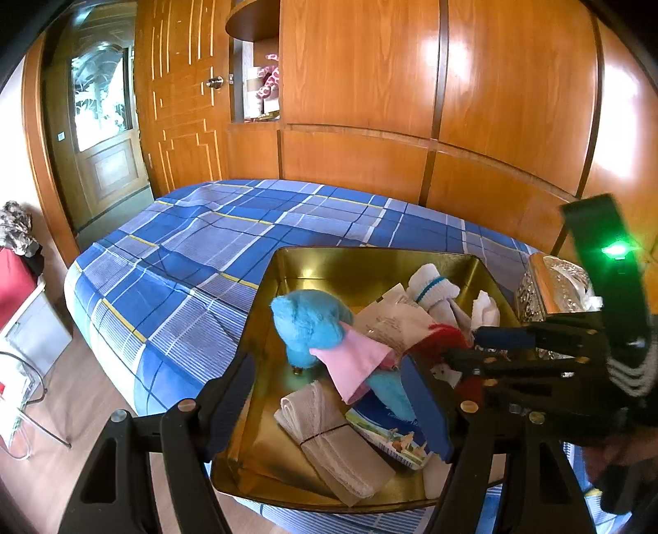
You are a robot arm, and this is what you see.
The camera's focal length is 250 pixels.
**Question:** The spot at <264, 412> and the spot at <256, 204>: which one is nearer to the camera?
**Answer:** the spot at <264, 412>

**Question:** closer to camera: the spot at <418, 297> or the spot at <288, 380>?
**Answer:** the spot at <288, 380>

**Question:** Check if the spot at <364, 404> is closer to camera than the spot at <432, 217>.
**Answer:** yes

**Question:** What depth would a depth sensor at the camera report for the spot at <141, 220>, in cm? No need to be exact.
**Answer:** roughly 51 cm

